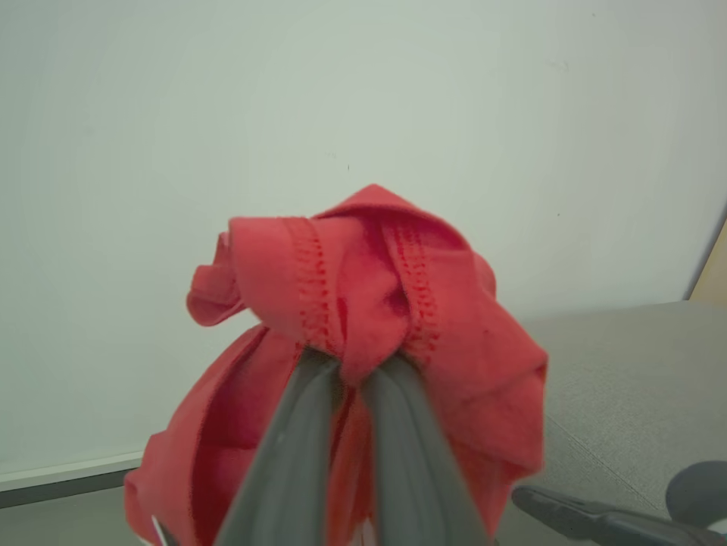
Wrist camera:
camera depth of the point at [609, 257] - 995 millimetres.
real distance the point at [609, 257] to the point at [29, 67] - 1228 millimetres.
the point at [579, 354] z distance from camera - 632 millimetres.
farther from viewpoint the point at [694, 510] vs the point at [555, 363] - The point at [555, 363].
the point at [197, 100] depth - 474 millimetres.
